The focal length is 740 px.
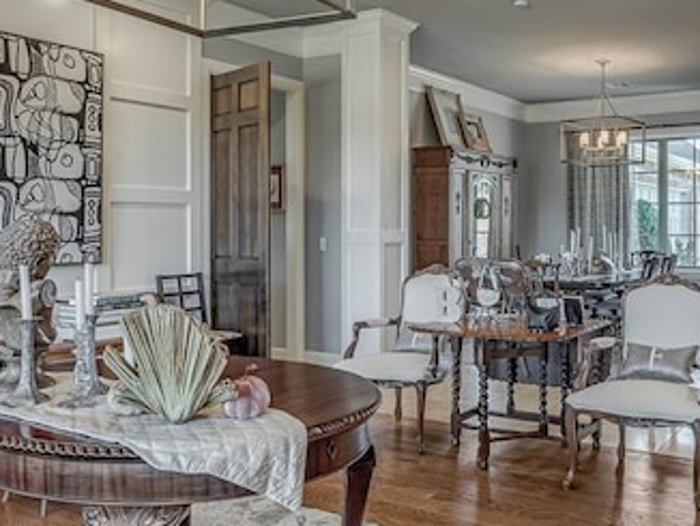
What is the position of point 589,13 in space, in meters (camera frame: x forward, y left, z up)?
(5.78, -1.97, 2.05)

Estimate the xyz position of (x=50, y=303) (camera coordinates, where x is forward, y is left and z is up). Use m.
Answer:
(2.34, 0.84, -0.11)

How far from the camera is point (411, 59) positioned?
25.3 ft

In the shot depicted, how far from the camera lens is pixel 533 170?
10.1 meters

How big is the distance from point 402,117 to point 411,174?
1.51 meters

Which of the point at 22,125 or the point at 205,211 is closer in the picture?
the point at 22,125

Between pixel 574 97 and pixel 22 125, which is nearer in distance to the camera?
pixel 22 125

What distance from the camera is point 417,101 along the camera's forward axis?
8156 mm

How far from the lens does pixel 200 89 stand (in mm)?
5866

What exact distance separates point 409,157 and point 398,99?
918 millimetres

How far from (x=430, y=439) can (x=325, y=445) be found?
255cm

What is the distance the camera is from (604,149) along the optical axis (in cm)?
766

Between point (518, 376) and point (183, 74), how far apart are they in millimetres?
3375

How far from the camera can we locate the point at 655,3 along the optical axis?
17.7 ft

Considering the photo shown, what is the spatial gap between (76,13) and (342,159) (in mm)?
2312

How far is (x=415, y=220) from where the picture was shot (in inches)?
305

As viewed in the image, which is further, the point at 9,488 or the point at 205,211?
the point at 205,211

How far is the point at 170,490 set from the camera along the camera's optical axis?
1.76 meters

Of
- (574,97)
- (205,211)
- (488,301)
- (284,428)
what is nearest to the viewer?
(284,428)

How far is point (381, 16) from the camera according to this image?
19.9 feet

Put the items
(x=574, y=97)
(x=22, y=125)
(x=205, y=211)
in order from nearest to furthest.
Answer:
(x=22, y=125), (x=205, y=211), (x=574, y=97)

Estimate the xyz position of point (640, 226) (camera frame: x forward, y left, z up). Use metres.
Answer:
(9.24, -3.83, 0.48)

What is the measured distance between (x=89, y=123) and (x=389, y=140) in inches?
90.5
